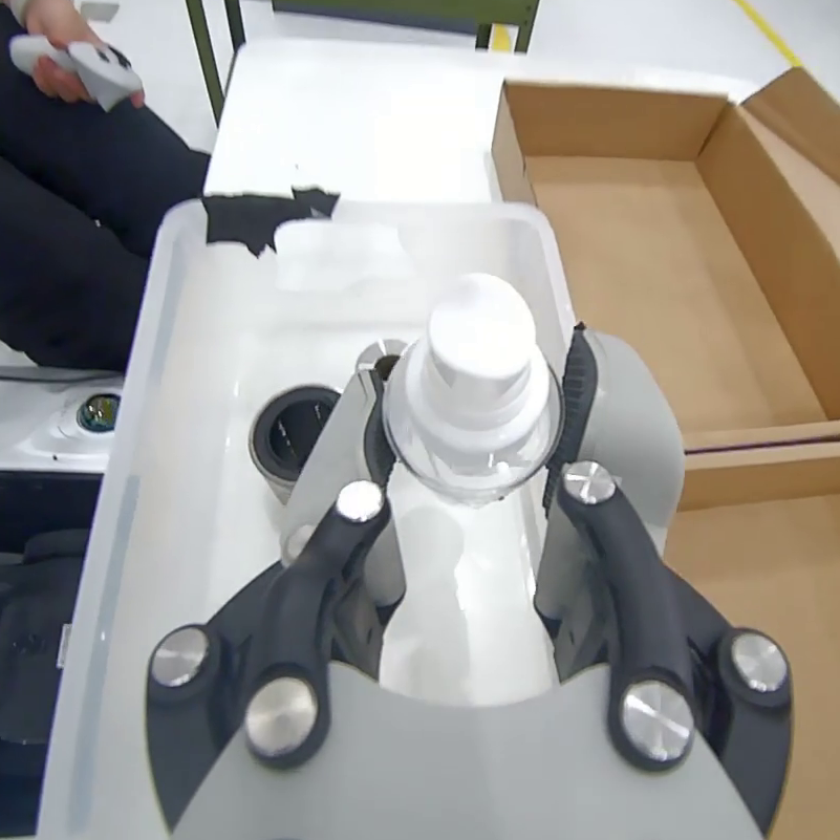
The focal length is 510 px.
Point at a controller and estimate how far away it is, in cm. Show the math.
Position in the image: (105, 71)
Opposite edges: (17, 36), (137, 92)
Size in the image = sqrt((137 - 17)^2 + (92 - 36)^2) = 132 px
Real size ≈ 12.9 cm
Distance = focal length * real size / size in the image = 510 * 12.9 / 132 = 49.8 cm
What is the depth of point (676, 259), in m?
0.41
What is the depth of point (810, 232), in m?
0.36
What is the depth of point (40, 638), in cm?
47.7
